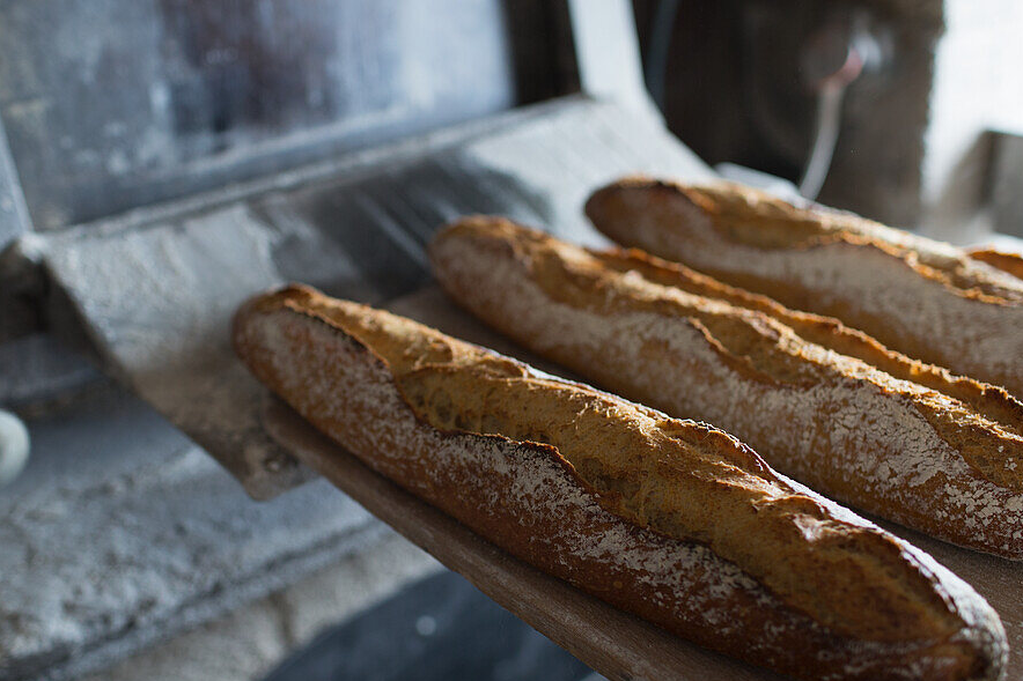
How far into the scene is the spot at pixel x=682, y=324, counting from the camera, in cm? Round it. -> I'd say 71 cm.
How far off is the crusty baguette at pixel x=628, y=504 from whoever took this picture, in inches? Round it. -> The depth is 23 in.
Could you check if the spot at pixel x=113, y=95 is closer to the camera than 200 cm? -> Yep.
